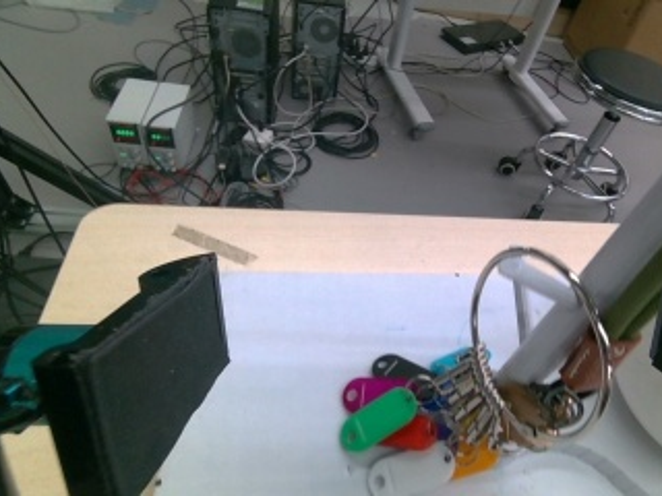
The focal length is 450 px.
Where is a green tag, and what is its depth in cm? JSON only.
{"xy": [385, 416], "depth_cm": 25.3}
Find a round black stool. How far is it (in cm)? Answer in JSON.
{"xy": [632, 85], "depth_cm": 112.8}
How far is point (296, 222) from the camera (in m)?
0.381
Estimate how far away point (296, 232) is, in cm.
37.3
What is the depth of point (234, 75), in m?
1.320
